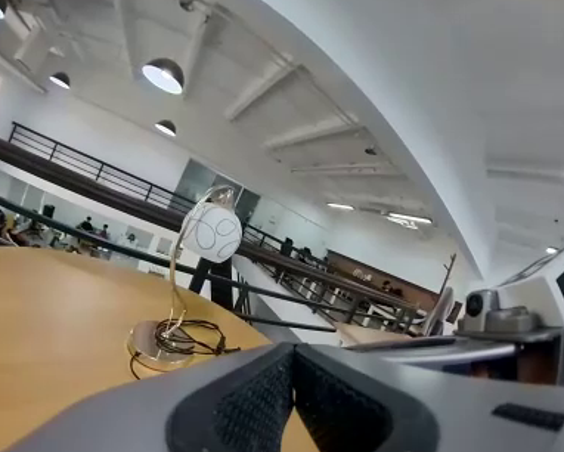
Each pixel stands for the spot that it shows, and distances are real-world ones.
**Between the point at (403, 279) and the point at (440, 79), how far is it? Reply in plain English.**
In the real scene, the point at (440, 79) and the point at (403, 279) are separated by 4.69 m, point to point.

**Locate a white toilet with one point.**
I don't see any white toilet in this image.

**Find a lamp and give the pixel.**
(205, 237)

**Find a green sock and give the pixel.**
No green sock in view, so I can't say.

